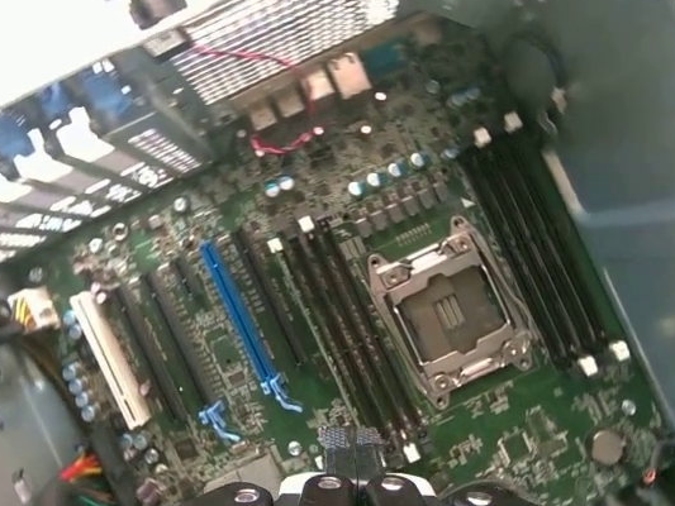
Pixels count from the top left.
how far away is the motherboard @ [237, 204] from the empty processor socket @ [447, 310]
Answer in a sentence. In the real scene, the empty processor socket @ [447, 310] and the motherboard @ [237, 204] are separated by 0.145m, point to point.
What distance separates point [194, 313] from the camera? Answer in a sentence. Seen from the camera, point [194, 313] lies at a depth of 0.306m.
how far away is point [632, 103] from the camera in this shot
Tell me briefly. Point [632, 103] appears at a camera distance of 0.220m.
